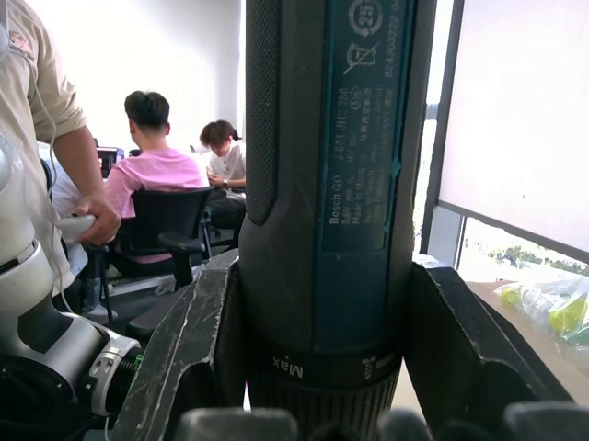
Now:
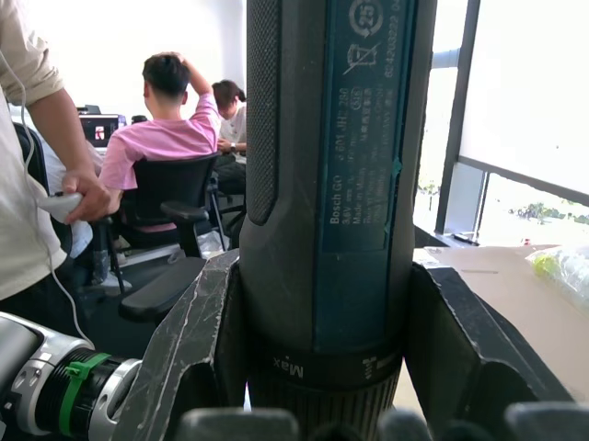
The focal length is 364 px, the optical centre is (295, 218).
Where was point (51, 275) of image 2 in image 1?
[59, 295]
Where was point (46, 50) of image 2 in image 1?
[74, 93]
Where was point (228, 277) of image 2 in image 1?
on the gripper
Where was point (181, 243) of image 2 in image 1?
[176, 273]
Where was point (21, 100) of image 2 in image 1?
[50, 134]
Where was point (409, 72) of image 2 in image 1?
on the gripper
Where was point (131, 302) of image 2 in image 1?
[136, 324]
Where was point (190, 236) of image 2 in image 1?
[186, 266]
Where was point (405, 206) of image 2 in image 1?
on the gripper
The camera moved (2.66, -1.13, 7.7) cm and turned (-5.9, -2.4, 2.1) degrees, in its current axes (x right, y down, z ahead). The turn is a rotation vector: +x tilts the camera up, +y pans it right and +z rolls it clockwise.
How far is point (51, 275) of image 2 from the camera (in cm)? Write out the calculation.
Match in image 1: (59, 295)
Lens distortion: small
With the camera's turn undone = (59, 295) rotated by (5.9, 2.4, -2.1) degrees = (86, 263)
Shift in x = 86 − 51 = 35 px
Pixels from centre = 86 − 295 = -209 px
Depth = (focal length × move right − pixels from centre × move ahead) / shift = (364 × 2.66 − (-209) × 7.7) / 35 = (968.24 − (-1609.3)) / 35 = 2577.54 / 35 = 73.6 cm
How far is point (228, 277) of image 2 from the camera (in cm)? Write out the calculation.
Match in image 1: it moves with the camera, so can't triangulate
Depth by eye ≈ 7.3 cm
